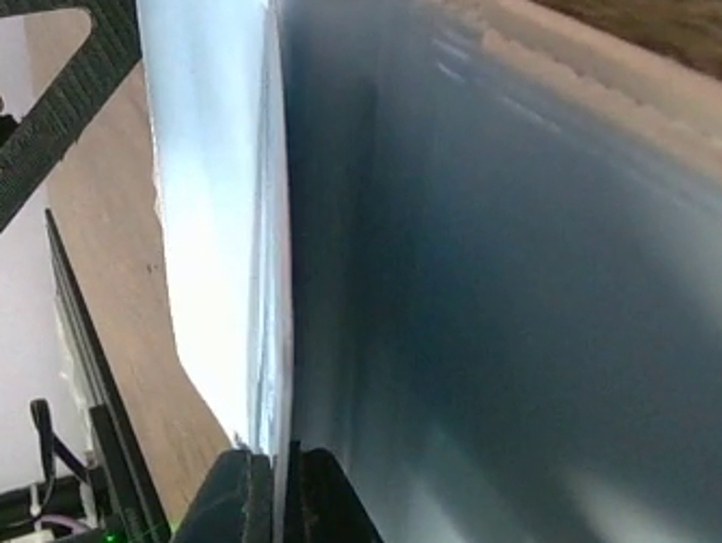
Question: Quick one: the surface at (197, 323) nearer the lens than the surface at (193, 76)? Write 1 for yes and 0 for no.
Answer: 0

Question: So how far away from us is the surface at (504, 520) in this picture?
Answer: Roughly 3.5 inches.

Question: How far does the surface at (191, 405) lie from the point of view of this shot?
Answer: Approximately 9.8 inches.

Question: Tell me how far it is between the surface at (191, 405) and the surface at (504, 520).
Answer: approx 6.8 inches

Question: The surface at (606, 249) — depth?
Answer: 2.6 inches.

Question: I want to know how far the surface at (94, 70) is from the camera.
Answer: 5.9 inches from the camera.

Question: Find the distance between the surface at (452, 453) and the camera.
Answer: It's about 3.7 inches away.

